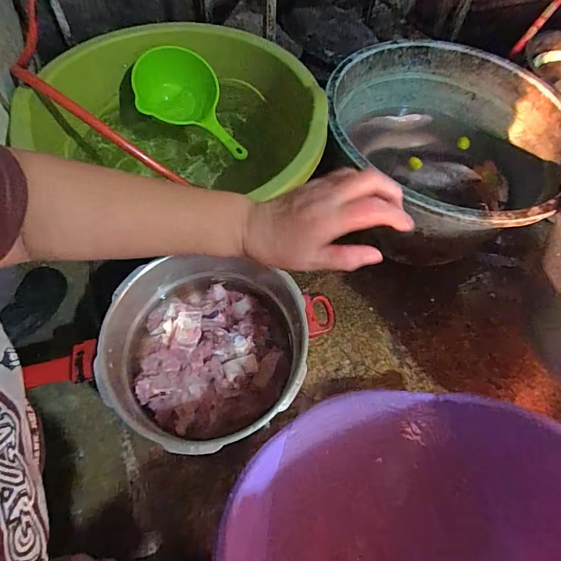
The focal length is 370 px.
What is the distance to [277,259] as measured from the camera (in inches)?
12.82

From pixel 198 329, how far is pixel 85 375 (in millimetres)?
184

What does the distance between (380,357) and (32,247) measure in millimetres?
611

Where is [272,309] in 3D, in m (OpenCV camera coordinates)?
(-0.013, 0.049, 0.699)

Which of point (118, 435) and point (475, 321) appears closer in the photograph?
point (118, 435)

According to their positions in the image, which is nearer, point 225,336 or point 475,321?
point 225,336

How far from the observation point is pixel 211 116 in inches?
28.18

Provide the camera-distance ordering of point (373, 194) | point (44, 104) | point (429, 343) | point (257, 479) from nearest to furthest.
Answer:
point (373, 194) < point (257, 479) < point (44, 104) < point (429, 343)

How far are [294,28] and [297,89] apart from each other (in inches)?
26.01

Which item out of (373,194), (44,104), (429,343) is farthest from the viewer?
(429,343)

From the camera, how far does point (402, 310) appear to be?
2.572 feet

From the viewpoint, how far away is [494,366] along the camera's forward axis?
0.740 meters

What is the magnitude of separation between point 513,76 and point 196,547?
1.037m

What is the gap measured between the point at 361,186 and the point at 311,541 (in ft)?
1.562

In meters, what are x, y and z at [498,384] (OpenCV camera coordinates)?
(0.408, 0.189, 0.722)

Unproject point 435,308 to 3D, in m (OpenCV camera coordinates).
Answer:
(0.323, 0.054, 0.788)

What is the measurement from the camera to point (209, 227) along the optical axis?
0.325 m

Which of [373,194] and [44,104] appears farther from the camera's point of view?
[44,104]

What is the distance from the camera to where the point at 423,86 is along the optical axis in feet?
2.725

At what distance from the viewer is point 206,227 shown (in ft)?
1.065

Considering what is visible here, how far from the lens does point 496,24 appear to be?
151.6cm

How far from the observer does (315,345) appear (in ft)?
2.419

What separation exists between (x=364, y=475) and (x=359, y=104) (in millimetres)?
725
